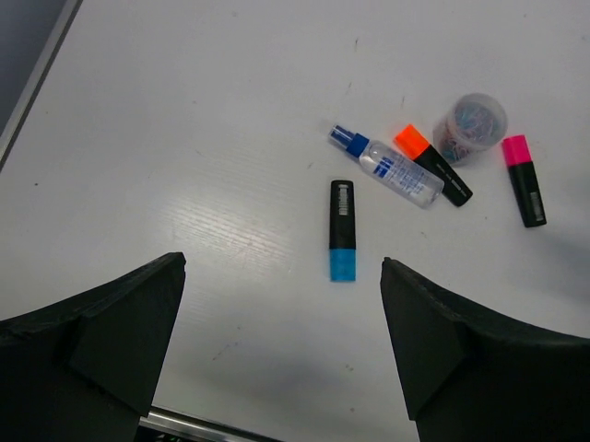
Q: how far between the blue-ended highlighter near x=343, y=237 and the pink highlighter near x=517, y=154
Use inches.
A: 9
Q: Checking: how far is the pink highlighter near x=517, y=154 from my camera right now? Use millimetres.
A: 400
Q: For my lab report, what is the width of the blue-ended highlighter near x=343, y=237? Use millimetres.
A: 24
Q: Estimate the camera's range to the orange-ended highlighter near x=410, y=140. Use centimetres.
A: 39
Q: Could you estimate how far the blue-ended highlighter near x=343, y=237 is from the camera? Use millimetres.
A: 364
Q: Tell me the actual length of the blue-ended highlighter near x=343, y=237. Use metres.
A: 0.10
